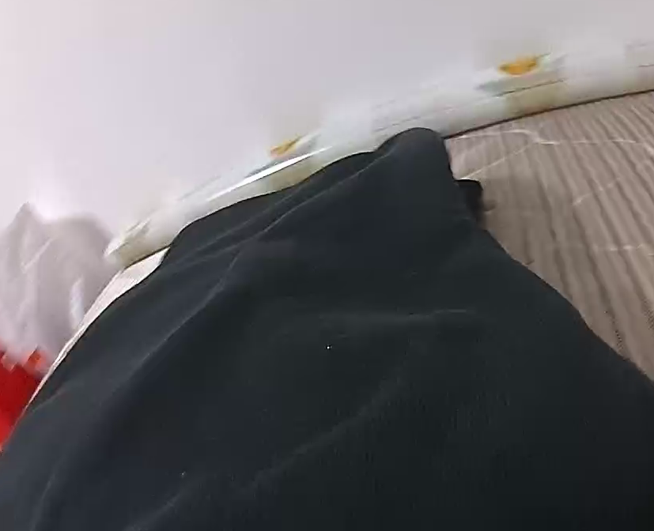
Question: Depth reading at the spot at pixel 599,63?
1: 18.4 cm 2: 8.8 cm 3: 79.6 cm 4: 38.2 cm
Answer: 4

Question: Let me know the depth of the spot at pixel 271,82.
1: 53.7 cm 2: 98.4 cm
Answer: 1

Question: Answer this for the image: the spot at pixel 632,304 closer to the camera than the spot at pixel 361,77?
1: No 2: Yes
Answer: 2

